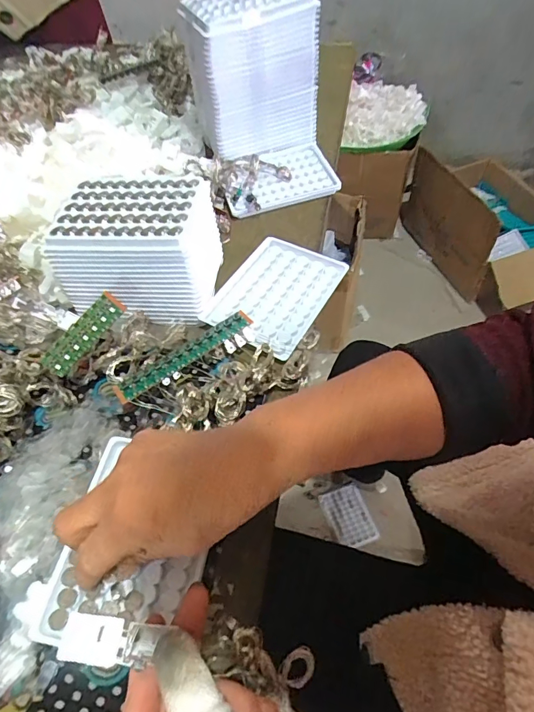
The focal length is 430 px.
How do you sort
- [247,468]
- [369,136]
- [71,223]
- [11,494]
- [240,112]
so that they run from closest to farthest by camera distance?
1. [247,468]
2. [11,494]
3. [71,223]
4. [240,112]
5. [369,136]

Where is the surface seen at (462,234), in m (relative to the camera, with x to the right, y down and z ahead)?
(0.550, -0.342, 1.203)

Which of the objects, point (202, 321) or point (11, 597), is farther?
point (202, 321)

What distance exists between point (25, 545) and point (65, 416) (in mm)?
97

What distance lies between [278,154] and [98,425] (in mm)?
389

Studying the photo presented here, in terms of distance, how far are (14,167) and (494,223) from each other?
1191 mm

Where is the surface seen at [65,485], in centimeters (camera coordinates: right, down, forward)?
(-14.8, 9.5, 31.6)

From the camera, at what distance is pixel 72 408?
1.155 feet

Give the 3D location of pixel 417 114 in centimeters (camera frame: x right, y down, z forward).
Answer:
(44.3, -71.2, 125.0)

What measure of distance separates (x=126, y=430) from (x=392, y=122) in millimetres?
1292

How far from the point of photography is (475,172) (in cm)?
130.8

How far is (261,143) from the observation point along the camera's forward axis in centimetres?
52.1

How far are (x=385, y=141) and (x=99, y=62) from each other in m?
0.87

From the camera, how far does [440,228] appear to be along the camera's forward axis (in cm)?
117.5

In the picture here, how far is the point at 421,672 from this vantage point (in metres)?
0.32

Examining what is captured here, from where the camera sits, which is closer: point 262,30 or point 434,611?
point 434,611

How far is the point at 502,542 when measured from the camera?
316mm

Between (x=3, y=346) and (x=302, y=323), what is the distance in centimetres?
26.3

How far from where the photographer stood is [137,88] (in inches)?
24.46

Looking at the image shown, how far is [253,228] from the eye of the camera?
0.48 metres

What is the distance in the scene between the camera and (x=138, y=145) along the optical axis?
19.45 inches

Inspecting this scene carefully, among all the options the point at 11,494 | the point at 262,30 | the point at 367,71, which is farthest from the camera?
the point at 367,71

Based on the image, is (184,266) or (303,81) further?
(303,81)
